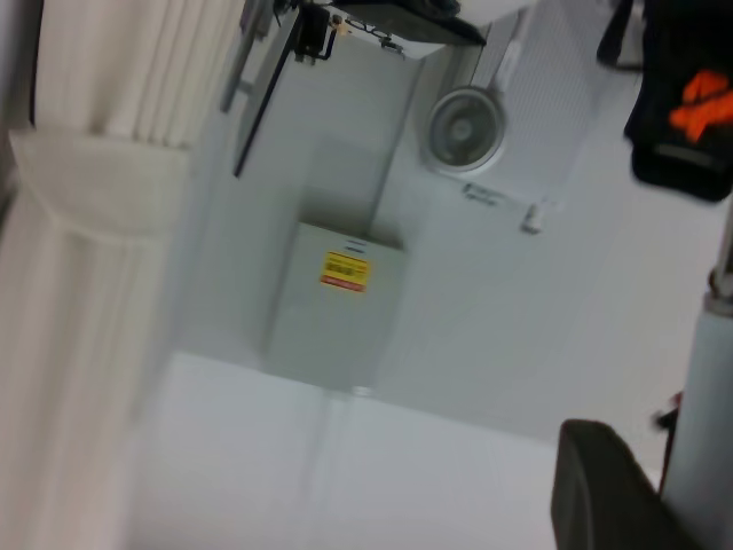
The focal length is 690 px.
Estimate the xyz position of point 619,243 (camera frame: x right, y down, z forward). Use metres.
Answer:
(1.160, -0.169, 3.146)

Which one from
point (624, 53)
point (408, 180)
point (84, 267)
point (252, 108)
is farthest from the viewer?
point (408, 180)

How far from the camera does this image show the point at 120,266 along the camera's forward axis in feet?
2.332

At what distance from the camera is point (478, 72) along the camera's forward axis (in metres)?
2.657

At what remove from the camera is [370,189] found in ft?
9.971

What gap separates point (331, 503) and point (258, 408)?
59.8cm

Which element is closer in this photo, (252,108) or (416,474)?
(252,108)

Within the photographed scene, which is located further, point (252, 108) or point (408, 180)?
point (408, 180)

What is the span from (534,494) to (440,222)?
4.693 feet

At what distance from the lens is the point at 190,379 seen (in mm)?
3183

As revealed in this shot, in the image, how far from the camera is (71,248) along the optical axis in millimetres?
683

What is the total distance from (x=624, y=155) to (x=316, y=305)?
149.8cm

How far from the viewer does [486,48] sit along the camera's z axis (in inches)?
104.00

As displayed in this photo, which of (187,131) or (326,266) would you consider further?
(326,266)

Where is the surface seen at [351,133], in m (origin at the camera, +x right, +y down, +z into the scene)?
(-0.040, -0.632, 2.982)

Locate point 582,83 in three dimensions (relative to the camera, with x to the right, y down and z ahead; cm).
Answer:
(88.0, -78.6, 278.4)

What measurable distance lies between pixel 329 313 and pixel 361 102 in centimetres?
92.6

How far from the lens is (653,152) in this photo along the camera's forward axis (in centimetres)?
260.7

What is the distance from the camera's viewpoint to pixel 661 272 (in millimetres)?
3187

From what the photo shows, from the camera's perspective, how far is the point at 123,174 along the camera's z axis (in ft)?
2.273

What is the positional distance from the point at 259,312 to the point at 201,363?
1.181 feet

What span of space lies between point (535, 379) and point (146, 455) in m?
1.847

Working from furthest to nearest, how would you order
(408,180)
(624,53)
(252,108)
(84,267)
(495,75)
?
(408,180) → (495,75) → (624,53) → (252,108) → (84,267)
